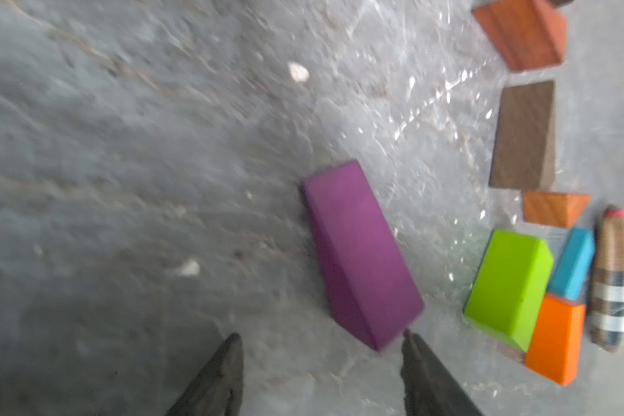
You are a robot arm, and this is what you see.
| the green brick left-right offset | 0.114 m to the right |
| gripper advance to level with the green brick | 0.076 m |
